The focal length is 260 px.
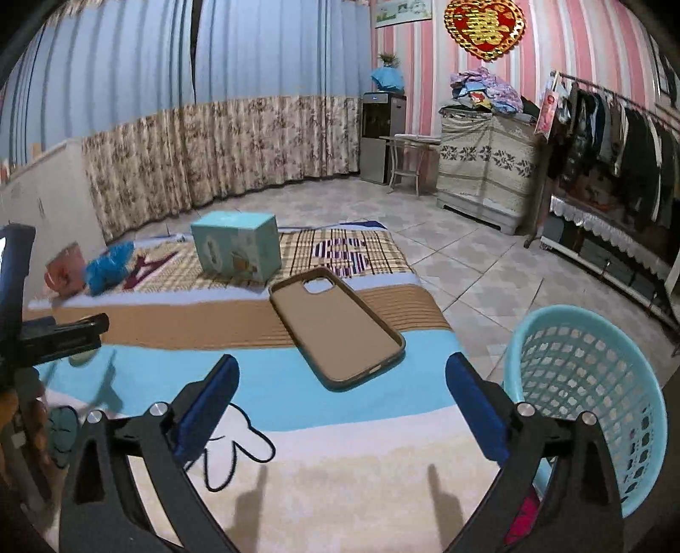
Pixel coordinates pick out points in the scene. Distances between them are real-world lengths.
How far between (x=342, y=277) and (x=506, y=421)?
10.29 inches

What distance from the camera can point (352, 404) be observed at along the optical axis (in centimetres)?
17.4

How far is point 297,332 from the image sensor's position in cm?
22.3

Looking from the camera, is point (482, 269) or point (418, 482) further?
point (482, 269)

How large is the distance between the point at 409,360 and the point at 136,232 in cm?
241.8

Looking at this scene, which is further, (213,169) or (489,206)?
(213,169)

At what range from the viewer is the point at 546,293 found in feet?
3.51

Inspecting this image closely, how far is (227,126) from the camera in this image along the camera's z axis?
189.5cm

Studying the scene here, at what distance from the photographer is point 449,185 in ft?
6.29

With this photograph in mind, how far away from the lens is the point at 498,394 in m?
0.07

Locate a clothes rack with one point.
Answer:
(607, 141)

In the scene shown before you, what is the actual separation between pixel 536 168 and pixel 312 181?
7.354ft

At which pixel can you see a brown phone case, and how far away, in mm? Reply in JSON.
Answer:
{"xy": [335, 327], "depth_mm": 236}

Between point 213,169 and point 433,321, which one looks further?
point 213,169

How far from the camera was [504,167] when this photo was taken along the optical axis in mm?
1484

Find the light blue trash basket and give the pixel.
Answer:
(595,383)

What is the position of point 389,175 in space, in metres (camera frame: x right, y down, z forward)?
(0.511, -1.109, 2.604)

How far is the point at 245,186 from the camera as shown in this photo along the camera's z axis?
2.32 m

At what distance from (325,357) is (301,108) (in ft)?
8.90

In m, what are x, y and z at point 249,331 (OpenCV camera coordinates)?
(-0.087, 0.049, 0.236)
